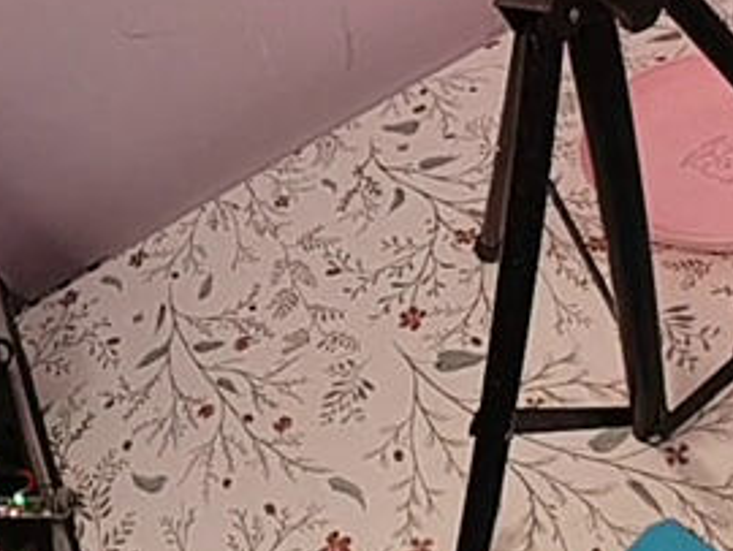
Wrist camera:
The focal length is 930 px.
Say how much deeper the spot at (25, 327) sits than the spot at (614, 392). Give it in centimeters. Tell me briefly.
Around 20.3 cm deeper.
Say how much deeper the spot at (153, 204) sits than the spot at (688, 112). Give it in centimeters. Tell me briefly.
Around 18.0 cm deeper.
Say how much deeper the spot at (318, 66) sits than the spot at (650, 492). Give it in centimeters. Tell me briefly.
Around 37.0 cm deeper.
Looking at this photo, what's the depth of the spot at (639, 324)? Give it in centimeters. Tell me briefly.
Somewhere near 38.0 cm.
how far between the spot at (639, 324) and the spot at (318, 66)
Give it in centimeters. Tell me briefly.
About 50.6 cm.
